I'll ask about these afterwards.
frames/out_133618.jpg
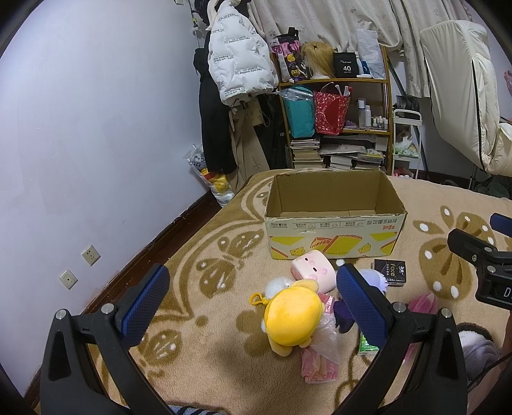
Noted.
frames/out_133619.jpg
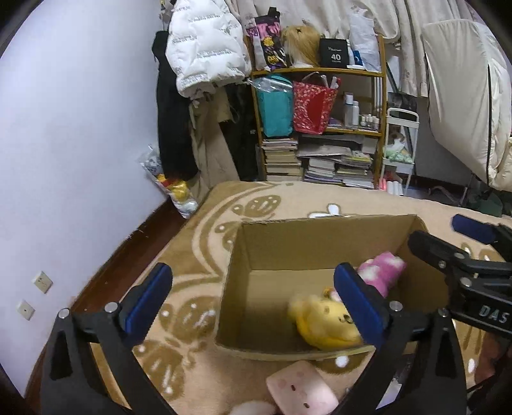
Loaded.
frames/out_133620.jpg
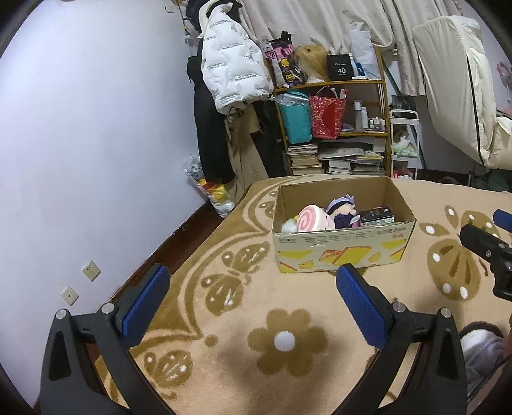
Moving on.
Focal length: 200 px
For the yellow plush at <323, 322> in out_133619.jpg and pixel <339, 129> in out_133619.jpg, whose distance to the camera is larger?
My answer is pixel <339, 129> in out_133619.jpg.
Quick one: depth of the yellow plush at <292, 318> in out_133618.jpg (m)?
0.218 metres.
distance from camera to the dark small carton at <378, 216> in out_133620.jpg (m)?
Roughly 0.297 metres.
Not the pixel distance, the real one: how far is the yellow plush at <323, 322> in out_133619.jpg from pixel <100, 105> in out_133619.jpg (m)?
It comes to 1.163 metres.
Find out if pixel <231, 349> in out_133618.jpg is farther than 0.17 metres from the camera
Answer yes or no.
Yes
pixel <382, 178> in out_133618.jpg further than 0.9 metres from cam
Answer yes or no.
No
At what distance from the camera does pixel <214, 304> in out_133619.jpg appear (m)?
I'd say 0.277 metres.
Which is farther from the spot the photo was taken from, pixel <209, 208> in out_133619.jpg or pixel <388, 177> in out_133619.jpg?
It's pixel <388, 177> in out_133619.jpg.
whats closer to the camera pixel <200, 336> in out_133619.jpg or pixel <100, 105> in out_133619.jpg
Pretty sure it's pixel <200, 336> in out_133619.jpg.
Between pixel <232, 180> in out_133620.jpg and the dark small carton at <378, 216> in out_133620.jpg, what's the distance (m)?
That's roughly 1.068 metres.
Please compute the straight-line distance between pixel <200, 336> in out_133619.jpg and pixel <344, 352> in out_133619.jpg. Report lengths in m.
About 0.196 metres apart.
